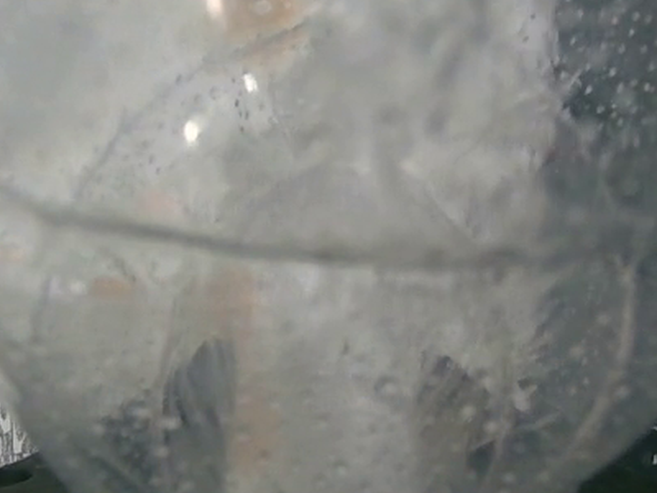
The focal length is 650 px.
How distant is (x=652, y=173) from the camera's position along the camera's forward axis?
233mm

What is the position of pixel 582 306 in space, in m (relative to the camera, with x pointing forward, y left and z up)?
(0.229, -0.091, -0.022)

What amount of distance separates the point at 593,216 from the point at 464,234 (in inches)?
1.89

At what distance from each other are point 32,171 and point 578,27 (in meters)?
0.201

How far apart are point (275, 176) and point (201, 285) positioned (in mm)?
45

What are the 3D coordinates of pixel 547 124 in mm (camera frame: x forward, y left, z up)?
(231, -78, 43)

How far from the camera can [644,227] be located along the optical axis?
9.08 inches

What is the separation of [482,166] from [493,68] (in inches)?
1.39

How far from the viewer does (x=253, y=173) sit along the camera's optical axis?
0.223 metres

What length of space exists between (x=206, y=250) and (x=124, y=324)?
37mm

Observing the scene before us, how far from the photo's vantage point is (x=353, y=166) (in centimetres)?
22.4

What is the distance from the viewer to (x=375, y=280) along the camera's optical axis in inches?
8.67

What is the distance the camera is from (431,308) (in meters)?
0.223

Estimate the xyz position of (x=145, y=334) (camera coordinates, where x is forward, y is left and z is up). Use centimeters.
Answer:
(21.5, 6.1, -3.0)

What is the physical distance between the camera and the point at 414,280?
222 millimetres

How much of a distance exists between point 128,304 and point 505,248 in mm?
131

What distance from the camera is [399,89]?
228 millimetres

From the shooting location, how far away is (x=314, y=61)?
0.227 m
